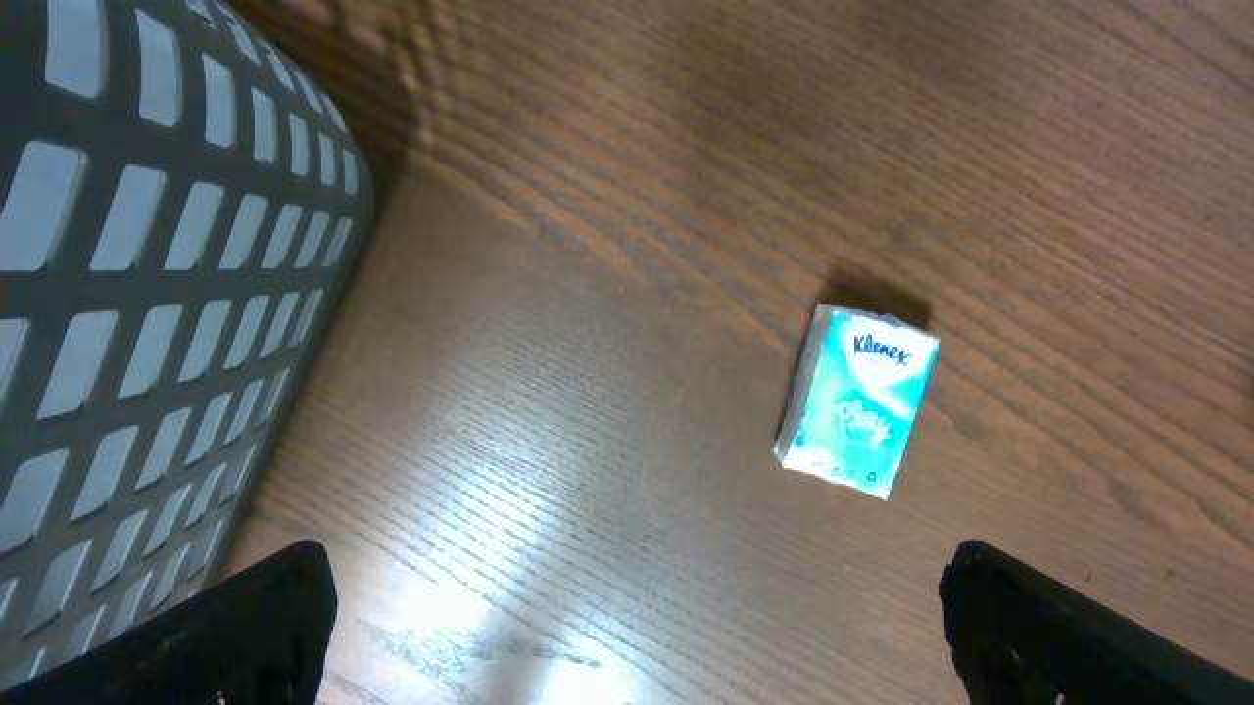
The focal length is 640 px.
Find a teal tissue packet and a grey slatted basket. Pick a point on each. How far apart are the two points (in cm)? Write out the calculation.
Teal tissue packet: pixel (859, 400), depth: about 27.4 cm
Grey slatted basket: pixel (136, 294), depth: about 15.2 cm
Difference in the image plane: about 22.0 cm
Depth difference = 27.4 - 15.2 = 12.2 cm
Total distance = sqrt(difference in the image plane^2 + depth difference^2) = sqrt(22.0^2 + 12.2^2) = 25.2 cm
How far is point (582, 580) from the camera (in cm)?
32.0
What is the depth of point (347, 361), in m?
0.315
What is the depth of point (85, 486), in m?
0.167
